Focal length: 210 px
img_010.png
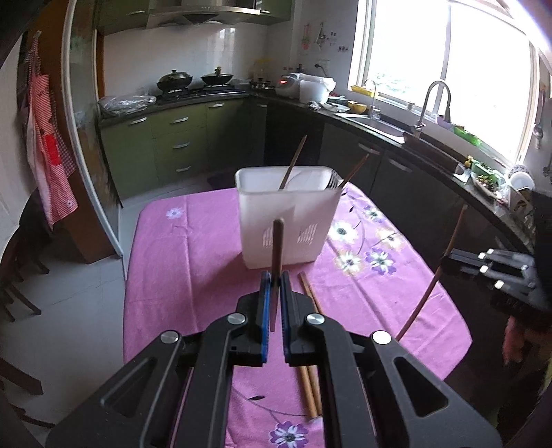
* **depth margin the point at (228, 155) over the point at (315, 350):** 1808 millimeters
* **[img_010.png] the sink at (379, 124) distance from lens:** 1175 millimeters
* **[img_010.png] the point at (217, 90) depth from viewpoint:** 1578 millimeters
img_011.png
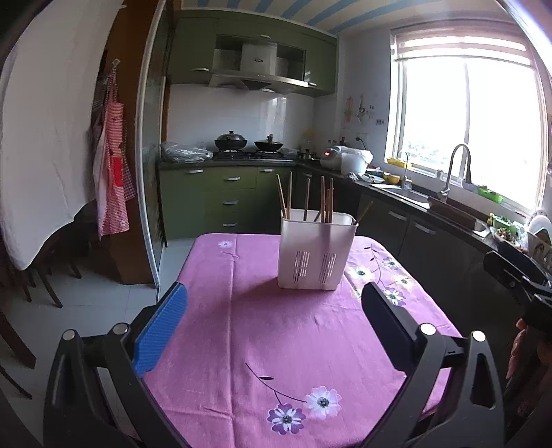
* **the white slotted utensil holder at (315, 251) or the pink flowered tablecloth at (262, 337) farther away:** the white slotted utensil holder
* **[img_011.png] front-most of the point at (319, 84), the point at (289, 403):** the point at (289, 403)
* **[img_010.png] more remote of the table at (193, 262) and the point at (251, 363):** the table at (193, 262)
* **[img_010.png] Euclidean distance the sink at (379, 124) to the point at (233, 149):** 1279 millimeters
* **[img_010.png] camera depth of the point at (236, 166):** 2006 millimeters
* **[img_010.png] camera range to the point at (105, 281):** 1012 millimeters
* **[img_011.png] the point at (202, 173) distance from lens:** 1735 millimeters
